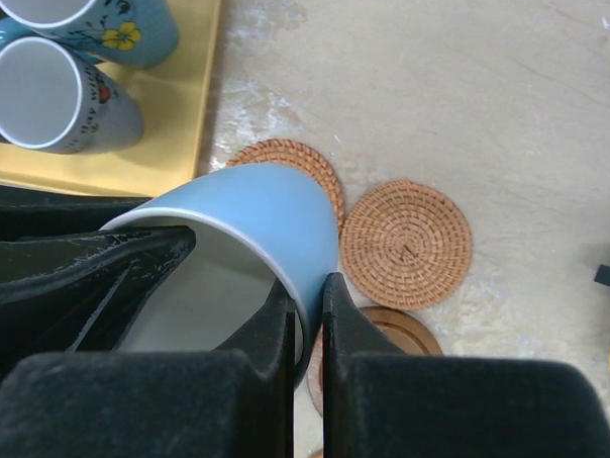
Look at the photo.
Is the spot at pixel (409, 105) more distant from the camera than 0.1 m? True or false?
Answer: true
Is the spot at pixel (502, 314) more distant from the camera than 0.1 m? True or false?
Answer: true
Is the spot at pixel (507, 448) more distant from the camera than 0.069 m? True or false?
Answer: false
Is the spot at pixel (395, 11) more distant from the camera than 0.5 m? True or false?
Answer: false
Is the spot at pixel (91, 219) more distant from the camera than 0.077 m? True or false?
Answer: true
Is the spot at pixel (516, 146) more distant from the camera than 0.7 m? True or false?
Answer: false
